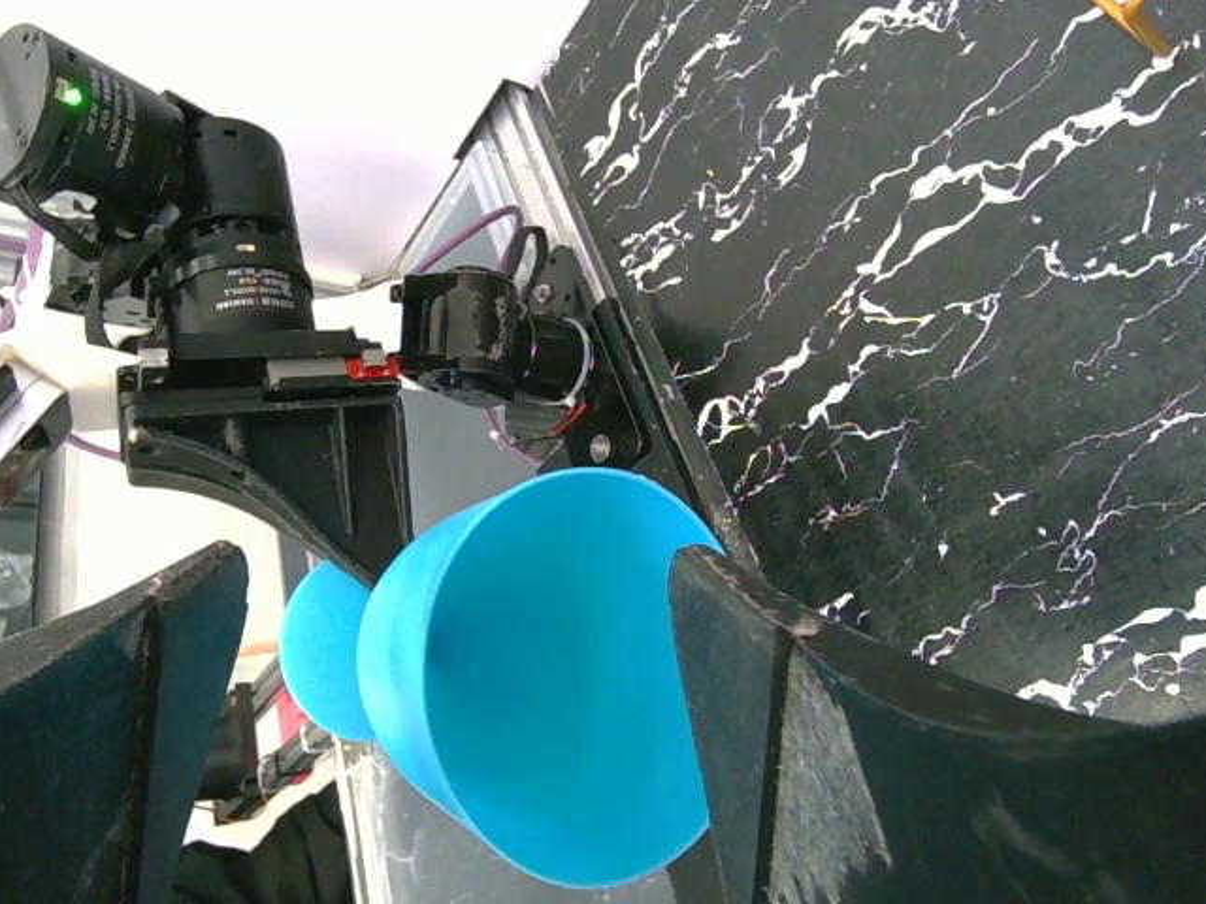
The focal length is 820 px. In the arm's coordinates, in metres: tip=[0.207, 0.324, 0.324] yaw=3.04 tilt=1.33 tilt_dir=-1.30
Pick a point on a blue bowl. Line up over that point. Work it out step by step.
Blue bowl: pixel (521, 686)
Going straight down, the gripper lands at: (1125, 611)
Offset right in the picture ≈ -0.036 m
Offset up in the picture ≈ -0.023 m
Picture right, in the arm's axes = (cos(yaw), sin(yaw)) = (cos(3.04), sin(3.04)) = (-0.995, 0.101)
Picture up, in the arm's axes = (-sin(yaw), cos(yaw)) = (-0.101, -0.995)
Move = offset right × picture right + offset up × picture up = -0.036 × (-0.995, 0.101) + (-0.023) × (-0.101, -0.995) = (0.038, 0.019) m
New position = tip + move = (0.207, 0.324) + (0.038, 0.019) = (0.245, 0.343) m
Length of the move = √(0.038² + 0.019²) = 0.042 m
Lined up before moving (within 0.02 m)? 0.042 ≥ 0.02, so no
